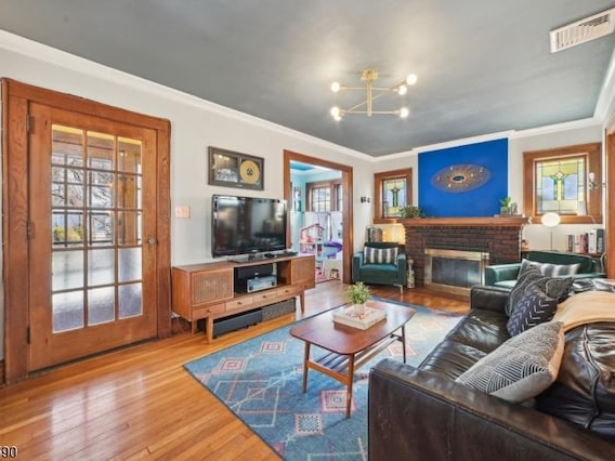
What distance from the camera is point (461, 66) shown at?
2487 mm

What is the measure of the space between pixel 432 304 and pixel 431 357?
2.60 meters

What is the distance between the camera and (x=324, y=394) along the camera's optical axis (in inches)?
79.0

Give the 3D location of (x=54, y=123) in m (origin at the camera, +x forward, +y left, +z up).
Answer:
(2.31, 1.98, 0.83)

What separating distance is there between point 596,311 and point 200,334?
116 inches

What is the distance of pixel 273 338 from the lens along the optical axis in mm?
2917

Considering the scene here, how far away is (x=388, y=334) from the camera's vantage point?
2.00 m

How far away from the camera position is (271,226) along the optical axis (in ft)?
11.9

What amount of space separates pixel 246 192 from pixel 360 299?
2.08m

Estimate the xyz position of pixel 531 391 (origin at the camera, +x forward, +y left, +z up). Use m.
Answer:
(0.88, -0.66, -0.47)

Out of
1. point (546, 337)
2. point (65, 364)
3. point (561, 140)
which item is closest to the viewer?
point (546, 337)

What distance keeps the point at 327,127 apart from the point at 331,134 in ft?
1.22

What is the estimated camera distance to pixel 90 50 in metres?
2.24

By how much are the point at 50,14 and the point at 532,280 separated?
3.64 meters

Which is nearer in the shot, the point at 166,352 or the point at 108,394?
the point at 108,394

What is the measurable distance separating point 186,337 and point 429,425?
2.58 metres

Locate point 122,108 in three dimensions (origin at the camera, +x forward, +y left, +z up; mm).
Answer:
(2643, 1646, 1085)

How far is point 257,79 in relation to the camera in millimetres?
2686

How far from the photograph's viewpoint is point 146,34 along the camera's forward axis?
80.2 inches

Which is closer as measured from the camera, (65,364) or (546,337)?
(546,337)

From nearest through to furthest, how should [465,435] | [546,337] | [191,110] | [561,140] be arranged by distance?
[465,435] → [546,337] → [191,110] → [561,140]

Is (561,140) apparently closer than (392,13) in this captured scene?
No

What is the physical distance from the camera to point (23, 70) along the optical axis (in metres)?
2.16
